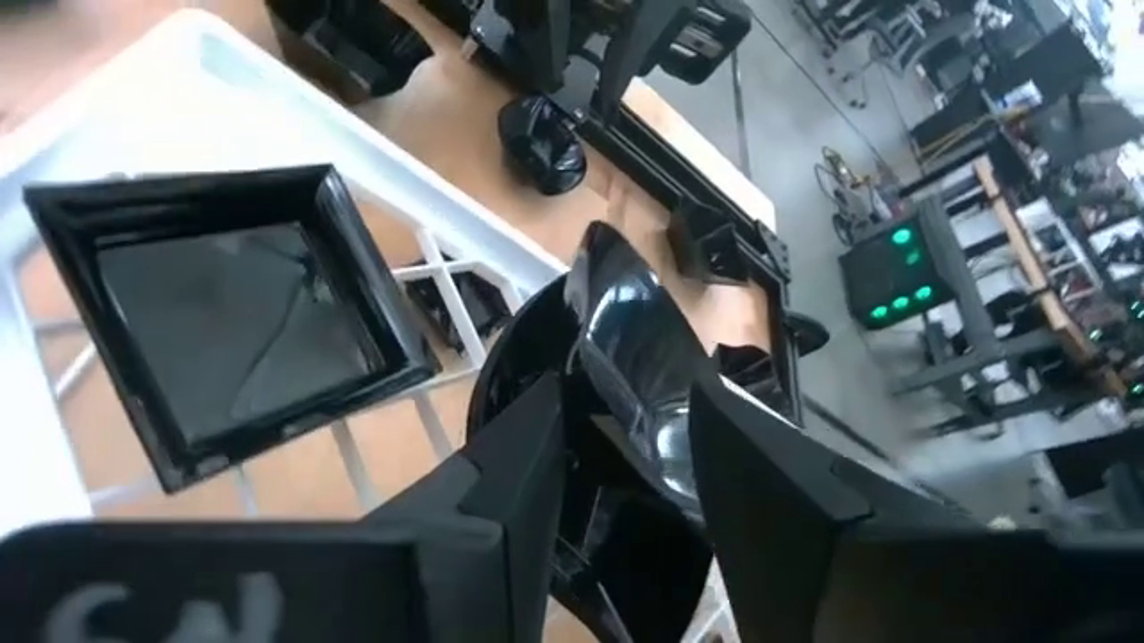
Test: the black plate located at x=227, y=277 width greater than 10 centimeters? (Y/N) N
